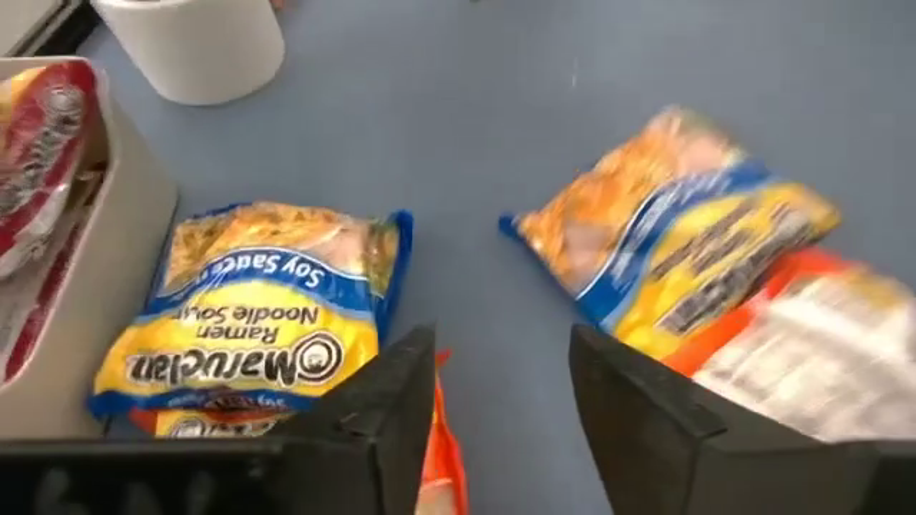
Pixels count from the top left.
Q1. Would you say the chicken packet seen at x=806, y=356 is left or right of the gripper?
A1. Right!

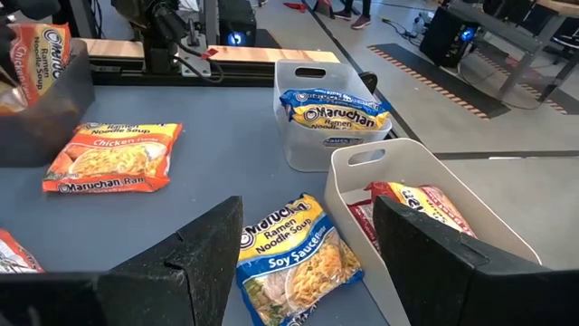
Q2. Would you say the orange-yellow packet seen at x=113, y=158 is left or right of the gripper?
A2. Left!

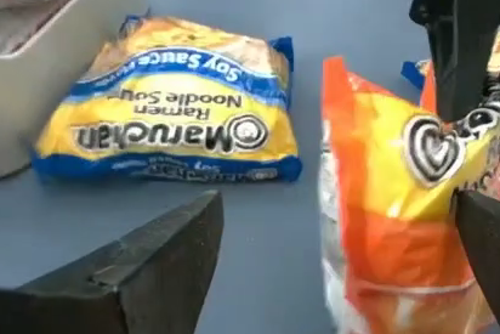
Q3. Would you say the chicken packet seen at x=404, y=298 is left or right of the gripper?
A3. Right!

